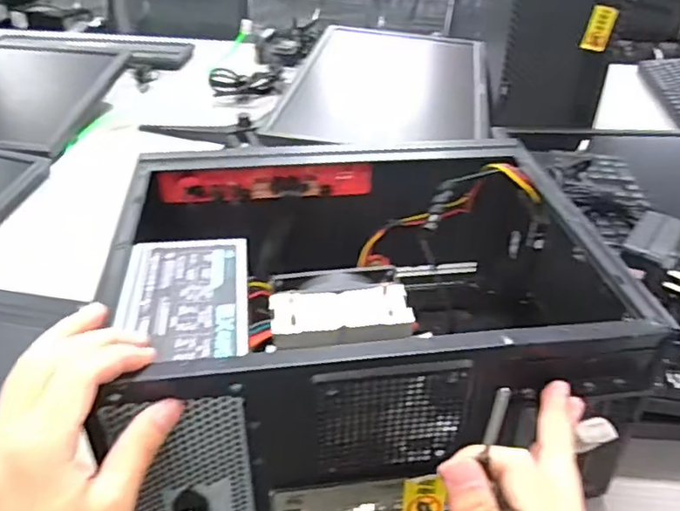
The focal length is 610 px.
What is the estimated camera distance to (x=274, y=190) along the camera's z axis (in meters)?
0.564

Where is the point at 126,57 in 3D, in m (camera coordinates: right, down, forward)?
(-0.378, -0.352, 1.100)

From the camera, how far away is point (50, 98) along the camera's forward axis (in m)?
1.387

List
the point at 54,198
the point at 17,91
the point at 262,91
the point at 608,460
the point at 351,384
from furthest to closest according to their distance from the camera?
the point at 17,91 > the point at 262,91 > the point at 54,198 > the point at 608,460 > the point at 351,384

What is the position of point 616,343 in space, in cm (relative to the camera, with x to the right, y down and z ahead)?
(16.6, 5.3, 36.1)

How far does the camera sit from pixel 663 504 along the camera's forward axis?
17.66 inches

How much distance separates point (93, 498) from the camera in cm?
29.1

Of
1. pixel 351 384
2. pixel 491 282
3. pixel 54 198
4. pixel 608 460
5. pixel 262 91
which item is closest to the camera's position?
pixel 351 384

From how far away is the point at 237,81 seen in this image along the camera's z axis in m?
1.098

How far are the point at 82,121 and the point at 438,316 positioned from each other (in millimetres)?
697

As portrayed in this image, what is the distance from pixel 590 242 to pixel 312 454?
243 millimetres

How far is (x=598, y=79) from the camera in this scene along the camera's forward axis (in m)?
0.925

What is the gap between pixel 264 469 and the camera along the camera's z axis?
0.387 meters

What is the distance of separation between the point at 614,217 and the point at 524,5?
0.401 meters

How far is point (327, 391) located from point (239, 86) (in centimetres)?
85.8

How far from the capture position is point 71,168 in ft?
2.921

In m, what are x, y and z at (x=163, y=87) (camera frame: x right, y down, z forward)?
(-0.341, -0.325, 1.199)

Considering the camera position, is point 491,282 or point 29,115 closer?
point 491,282

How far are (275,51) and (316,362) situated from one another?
108.3cm

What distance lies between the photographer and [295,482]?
39.4cm

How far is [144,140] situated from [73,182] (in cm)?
14.9

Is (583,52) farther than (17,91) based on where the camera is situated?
No

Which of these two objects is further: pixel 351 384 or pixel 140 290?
pixel 140 290
